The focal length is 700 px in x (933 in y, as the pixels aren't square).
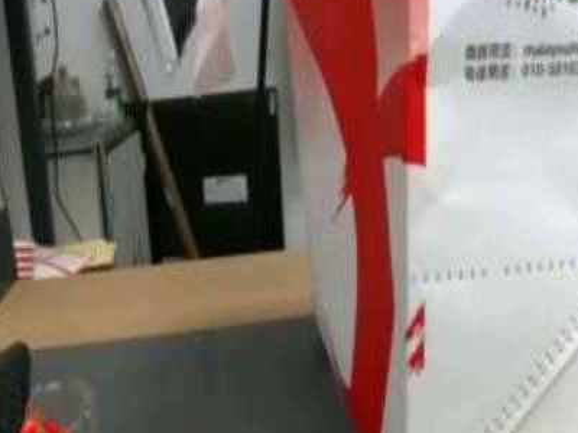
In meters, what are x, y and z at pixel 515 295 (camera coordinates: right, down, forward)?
(0.092, 0.025, 0.288)

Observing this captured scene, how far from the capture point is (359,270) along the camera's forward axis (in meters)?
0.347

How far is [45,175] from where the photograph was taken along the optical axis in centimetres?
142.3

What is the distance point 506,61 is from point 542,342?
0.286 feet

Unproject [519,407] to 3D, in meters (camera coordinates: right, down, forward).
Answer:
(0.096, 0.061, 0.293)

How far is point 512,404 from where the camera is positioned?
0.960ft

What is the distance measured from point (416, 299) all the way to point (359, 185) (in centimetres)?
6.7

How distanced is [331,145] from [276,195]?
2338 millimetres

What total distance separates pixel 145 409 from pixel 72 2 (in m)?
2.156

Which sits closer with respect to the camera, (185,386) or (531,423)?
(531,423)

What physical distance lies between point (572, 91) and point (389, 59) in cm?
7.1

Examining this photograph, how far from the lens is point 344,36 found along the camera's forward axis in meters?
0.341

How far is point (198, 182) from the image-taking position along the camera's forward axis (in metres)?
2.684

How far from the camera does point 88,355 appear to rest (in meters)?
0.555

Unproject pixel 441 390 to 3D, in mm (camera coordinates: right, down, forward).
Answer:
(63, 54, 288)

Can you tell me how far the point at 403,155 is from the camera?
0.282m

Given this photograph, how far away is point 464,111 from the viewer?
27.7 cm

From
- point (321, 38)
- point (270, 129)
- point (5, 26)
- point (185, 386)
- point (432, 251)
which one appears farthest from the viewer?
point (270, 129)

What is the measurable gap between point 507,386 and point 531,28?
0.350ft

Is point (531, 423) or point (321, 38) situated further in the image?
point (321, 38)

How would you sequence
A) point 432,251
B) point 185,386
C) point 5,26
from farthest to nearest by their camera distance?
point 5,26 > point 185,386 > point 432,251

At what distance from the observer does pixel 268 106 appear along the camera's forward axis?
2628 mm

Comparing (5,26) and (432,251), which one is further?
(5,26)
